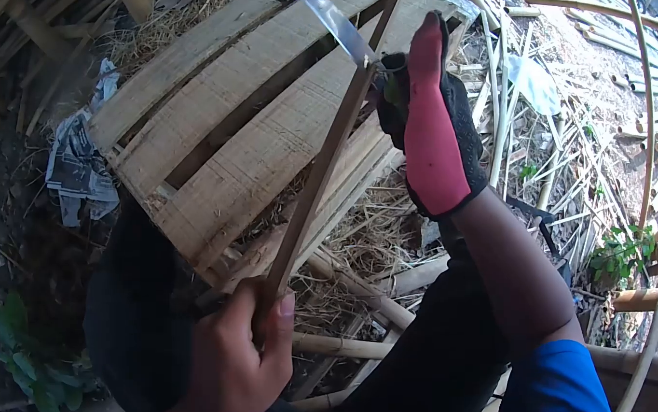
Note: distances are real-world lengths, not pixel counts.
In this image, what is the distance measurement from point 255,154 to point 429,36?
0.734 feet

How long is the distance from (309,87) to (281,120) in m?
0.060

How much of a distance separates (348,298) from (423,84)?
52.8 centimetres

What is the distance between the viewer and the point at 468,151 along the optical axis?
195 mm

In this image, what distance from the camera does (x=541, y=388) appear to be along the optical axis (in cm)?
18.8

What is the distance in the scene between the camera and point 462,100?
195 millimetres

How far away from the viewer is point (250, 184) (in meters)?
0.308

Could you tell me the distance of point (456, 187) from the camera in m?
0.202

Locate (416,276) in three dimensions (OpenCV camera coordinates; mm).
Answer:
(214, 170, 684)

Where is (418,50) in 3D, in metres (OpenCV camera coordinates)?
(0.061, -0.101, 0.170)

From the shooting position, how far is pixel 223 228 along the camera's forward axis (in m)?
0.291

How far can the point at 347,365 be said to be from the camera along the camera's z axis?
657 mm

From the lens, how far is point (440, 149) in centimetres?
19.1

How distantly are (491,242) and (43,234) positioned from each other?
114.1cm

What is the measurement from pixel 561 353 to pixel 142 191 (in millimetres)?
504

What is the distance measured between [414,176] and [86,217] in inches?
34.64

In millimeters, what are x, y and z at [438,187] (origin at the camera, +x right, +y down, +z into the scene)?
(80, -13, 207)

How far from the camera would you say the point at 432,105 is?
178mm
